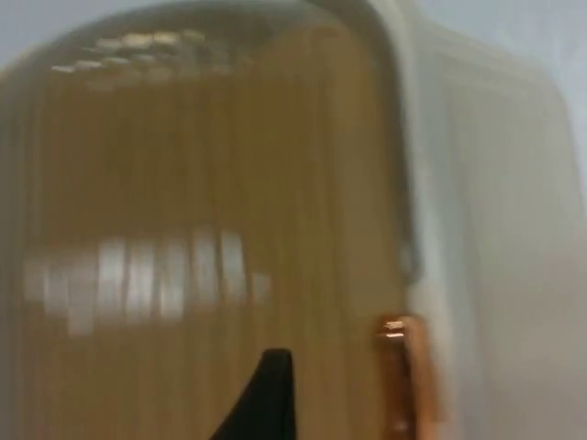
Operator: From where this photo was taken, how far away is the surface at <503, 250>? Round it.
Robot: ~11 inches
Operator: Need depth of the surface at <527, 357> from the camera. Round it.
Robot: ~10 inches
Operator: Measure the surface at <441, 32> to the surface at <511, 252>, straight line. Round it.
Robot: ~5 inches
